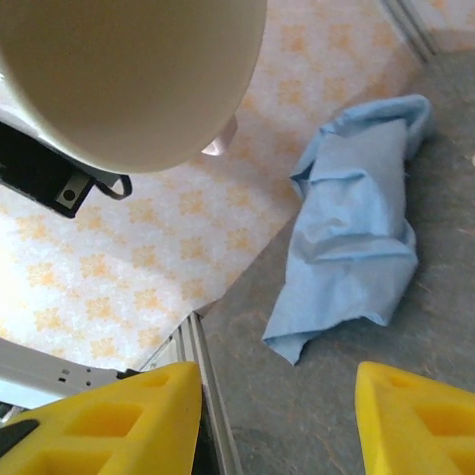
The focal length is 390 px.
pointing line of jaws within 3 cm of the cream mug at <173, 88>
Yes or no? no
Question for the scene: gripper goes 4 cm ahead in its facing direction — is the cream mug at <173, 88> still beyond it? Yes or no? yes
